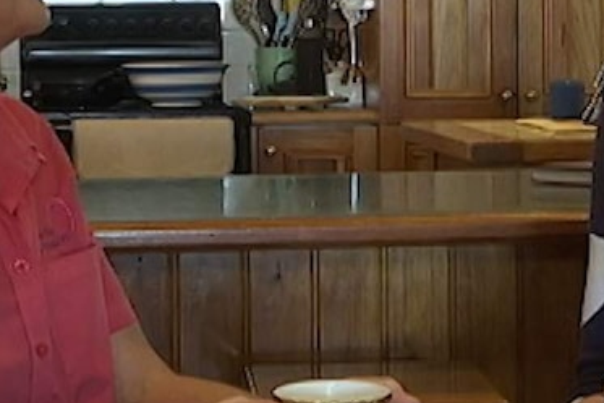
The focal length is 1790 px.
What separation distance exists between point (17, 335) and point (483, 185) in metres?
1.44

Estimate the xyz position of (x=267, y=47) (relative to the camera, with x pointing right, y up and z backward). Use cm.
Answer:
(-11, 49, -571)

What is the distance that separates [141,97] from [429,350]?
2959mm

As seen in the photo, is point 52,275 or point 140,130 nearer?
point 52,275

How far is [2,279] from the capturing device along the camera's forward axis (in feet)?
5.08

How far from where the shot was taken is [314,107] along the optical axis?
17.7ft

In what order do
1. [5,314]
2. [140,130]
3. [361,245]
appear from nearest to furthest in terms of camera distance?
[5,314]
[361,245]
[140,130]

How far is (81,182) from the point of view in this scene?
3009mm

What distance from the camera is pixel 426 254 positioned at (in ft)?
8.54

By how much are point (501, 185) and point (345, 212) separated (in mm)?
457

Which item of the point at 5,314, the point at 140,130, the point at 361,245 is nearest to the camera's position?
the point at 5,314

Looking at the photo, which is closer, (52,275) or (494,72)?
(52,275)

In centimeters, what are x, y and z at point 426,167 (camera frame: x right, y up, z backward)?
(35, 10, -500)

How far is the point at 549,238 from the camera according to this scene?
2.46 m

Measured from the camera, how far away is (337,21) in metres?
5.74

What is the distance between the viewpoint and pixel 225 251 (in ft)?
8.14

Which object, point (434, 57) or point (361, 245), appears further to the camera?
point (434, 57)

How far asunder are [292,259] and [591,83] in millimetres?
2781

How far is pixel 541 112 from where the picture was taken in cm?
517

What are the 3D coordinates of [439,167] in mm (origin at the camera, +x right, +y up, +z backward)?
(372, 92, -4816)

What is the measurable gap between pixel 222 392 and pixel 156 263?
86cm

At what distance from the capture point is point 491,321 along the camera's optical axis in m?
2.63

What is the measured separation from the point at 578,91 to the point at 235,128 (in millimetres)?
1092
